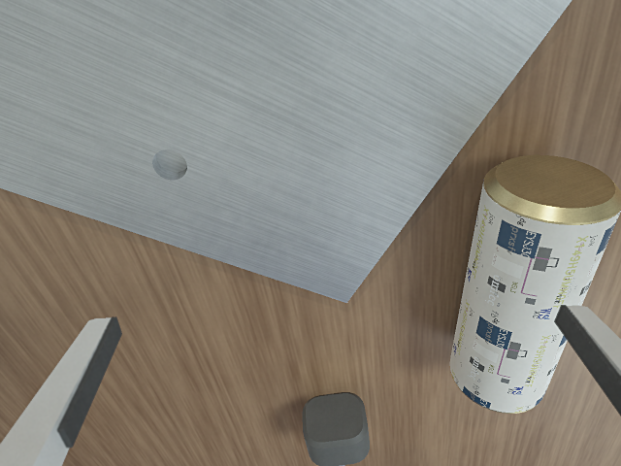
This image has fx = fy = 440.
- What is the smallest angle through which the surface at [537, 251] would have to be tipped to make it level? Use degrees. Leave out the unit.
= 30
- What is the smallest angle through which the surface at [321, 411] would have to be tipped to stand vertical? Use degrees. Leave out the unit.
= 0
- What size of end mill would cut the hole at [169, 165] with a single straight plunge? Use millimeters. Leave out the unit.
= 14
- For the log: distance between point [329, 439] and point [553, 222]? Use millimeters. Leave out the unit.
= 192
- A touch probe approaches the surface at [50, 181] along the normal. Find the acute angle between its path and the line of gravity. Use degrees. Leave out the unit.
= 0
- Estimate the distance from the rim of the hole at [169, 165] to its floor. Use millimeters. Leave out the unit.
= 7
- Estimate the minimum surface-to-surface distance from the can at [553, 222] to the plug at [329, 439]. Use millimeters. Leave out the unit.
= 66
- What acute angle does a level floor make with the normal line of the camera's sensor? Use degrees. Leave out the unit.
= 54
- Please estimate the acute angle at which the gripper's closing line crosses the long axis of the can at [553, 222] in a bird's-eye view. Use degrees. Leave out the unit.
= 86
